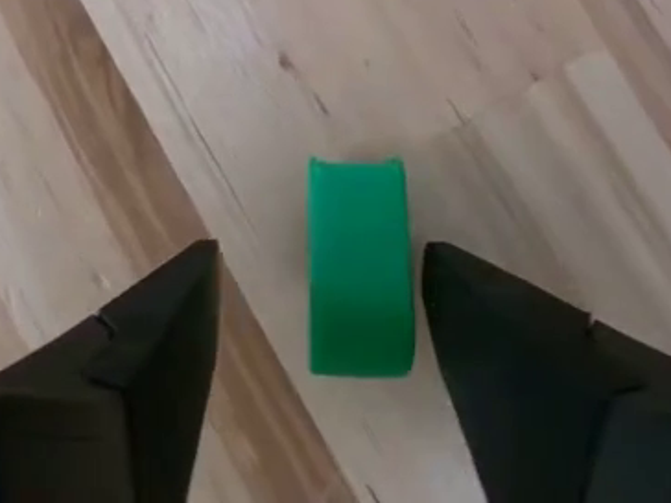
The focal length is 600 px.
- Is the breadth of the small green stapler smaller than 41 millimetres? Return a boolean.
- True
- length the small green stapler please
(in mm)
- It's 36 millimetres long.
